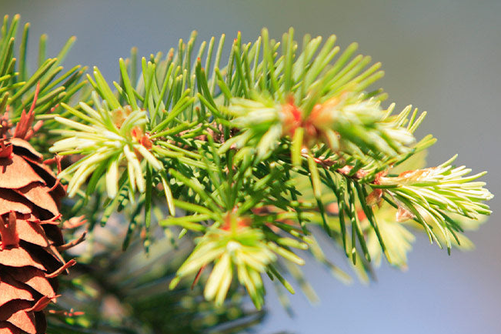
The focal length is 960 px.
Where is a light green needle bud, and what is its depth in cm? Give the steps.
Position in the image: (108, 148)
Edge pixels: (61, 138), (160, 161)
Size in pixels = sqrt((160 - 61)**2 + (161 - 138)**2) = 102 px
Real size ~ 2.5 cm
Depth = focal length * real size / size in pixels = 960 * 2.5 / 102 = 23.5 cm
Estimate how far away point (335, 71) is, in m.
0.219
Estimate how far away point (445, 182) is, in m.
0.237
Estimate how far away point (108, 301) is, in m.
0.327
